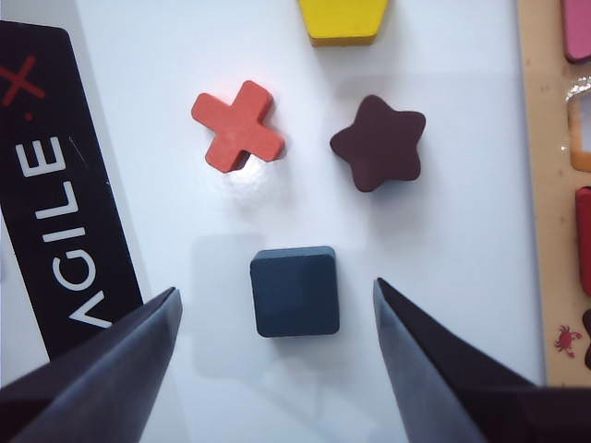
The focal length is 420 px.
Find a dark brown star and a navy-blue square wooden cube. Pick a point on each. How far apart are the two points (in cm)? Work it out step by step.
Dark brown star: at (379, 145), depth ≈ 15.4 cm
Navy-blue square wooden cube: at (294, 281), depth ≈ 16.4 cm
Offset in the image plane ≈ 6.0 cm
Depth offset = 16.4 - 15.4 = 1.0 cm
Distance = sqrt(offset in the image plane^2 + depth offset^2) = sqrt(6.0^2 + 1.0^2) = 6.1 cm
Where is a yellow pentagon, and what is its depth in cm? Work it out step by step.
Pixel: (335, 22)
Edges: (306, 23), (380, 23)
Span in the image = 380 - 306 = 74 px
Actual span ≈ 2.6 cm
Depth = focal length * actual span / span in the image = 420 * 2.6 / 74 = 14.8 cm
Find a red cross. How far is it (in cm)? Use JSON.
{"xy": [243, 136], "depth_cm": 15.8}
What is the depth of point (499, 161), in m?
0.163
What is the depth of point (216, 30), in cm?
16.4
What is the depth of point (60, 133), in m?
0.214
